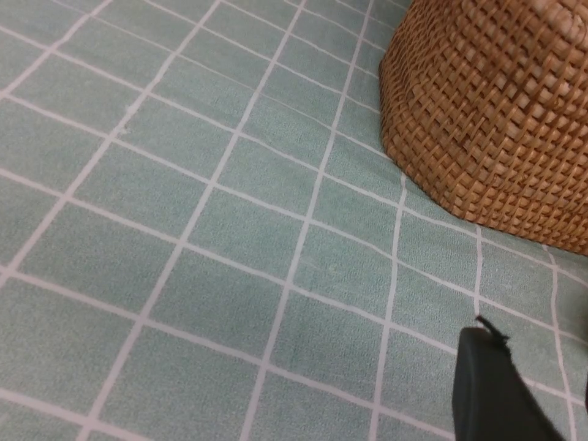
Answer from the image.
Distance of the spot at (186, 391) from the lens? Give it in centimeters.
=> 19.5 cm
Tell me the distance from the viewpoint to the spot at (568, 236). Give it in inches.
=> 12.4 in
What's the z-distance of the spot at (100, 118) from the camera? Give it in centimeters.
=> 26.7 cm
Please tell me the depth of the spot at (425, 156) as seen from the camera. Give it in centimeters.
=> 30.7 cm
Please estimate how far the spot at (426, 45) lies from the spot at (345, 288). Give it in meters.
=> 0.152 m
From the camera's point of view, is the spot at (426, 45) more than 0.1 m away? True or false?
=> true
